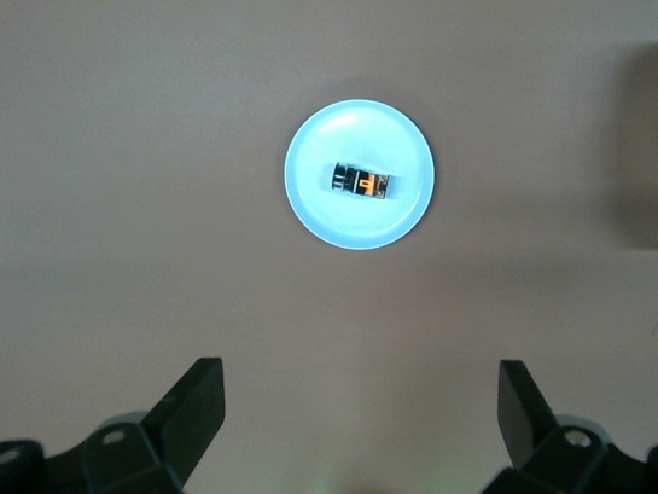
- How far is the orange switch at (360, 181) from the end effector fingertips? In mm, please.
- 409 millimeters
- Sideways and up-down adjustment to point the claw at the blue plate at (332, 222)? In mm, please.
- 65 millimeters to the left, 6 millimeters up
- Give me the depth of the blue plate at (332, 222). In mm, please.
- 606 millimeters
